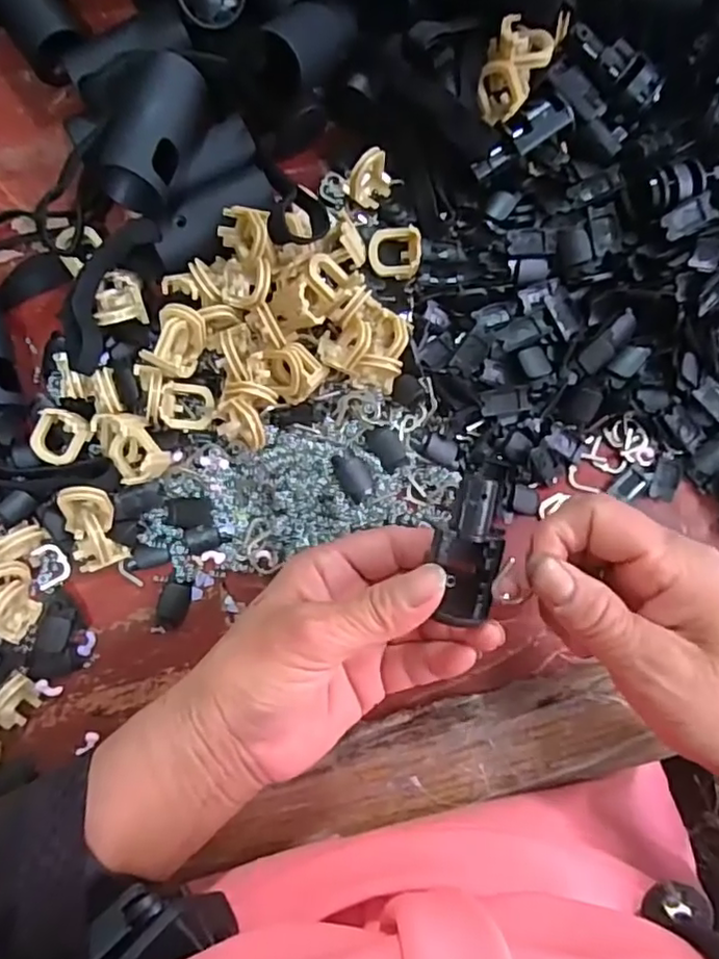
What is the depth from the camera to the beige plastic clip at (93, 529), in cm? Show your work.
Edges: (75, 486), (105, 568)
Physical span parallel to the image plane ≈ 4.0 cm
Span in pixels = √((105 - 75)² + (568 - 486)²) = 87 px
Focal length ≈ 620 px
Depth = focal length × physical span / span in pixels = 620 × 4.0 / 87 = 28.5 cm
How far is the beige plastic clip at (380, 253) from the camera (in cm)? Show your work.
Edges: (367, 253), (421, 253)
Physical span parallel to the image plane ≈ 2.6 cm
Span in pixels = 421 - 367 = 54 px
Depth = focal length × physical span / span in pixels = 620 × 2.6 / 54 = 29.9 cm
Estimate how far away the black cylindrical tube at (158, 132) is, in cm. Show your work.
Edges: (191, 62), (115, 202)
Physical span parallel to the image plane ≈ 7.0 cm
Span in pixels = √((191 - 115)² + (202 - 62)²) = 159 px
Depth = focal length × physical span / span in pixels = 620 × 7.0 / 159 = 27.3 cm
